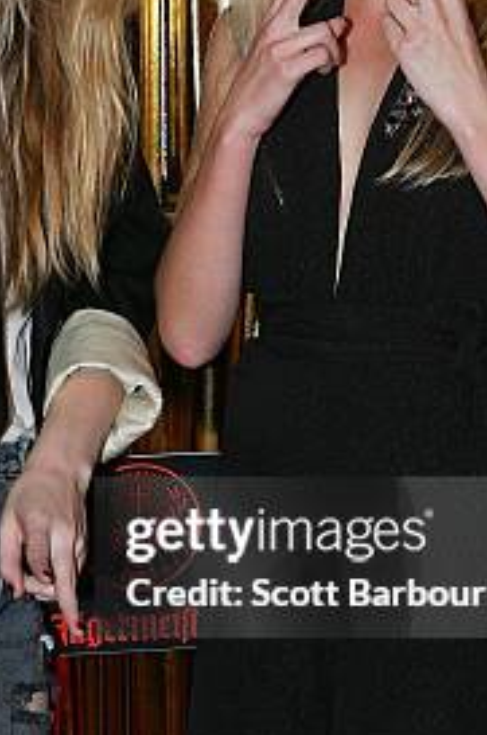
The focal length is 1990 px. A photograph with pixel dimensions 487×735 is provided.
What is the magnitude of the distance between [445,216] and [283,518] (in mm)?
301

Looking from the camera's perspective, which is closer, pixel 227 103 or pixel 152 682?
pixel 227 103

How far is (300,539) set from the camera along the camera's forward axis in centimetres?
175

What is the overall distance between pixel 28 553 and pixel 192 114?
92 centimetres

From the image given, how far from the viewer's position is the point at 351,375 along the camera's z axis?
171 cm

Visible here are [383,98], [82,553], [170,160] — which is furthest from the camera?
[170,160]

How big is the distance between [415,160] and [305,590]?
1.28ft

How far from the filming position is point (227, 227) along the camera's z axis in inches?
69.4

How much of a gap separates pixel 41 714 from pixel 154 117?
84 cm

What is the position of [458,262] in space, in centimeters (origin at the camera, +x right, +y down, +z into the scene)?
(18, -9, 170)

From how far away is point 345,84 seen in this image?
1784 millimetres

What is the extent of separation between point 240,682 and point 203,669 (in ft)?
0.19

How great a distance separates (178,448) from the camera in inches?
91.5

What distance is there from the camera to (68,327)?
1639 millimetres

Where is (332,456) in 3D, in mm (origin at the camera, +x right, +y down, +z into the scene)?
(76, 76, 1711)

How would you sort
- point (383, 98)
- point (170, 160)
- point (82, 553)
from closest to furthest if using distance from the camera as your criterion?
point (82, 553) < point (383, 98) < point (170, 160)

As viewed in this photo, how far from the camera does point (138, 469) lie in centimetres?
230

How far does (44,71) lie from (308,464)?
0.40 m

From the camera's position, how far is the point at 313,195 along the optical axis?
175 centimetres

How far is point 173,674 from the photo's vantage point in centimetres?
236

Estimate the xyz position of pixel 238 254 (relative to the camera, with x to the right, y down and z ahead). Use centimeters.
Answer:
(0, -10, 178)

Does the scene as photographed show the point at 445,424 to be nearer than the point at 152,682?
Yes

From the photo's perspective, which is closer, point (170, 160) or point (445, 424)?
point (445, 424)
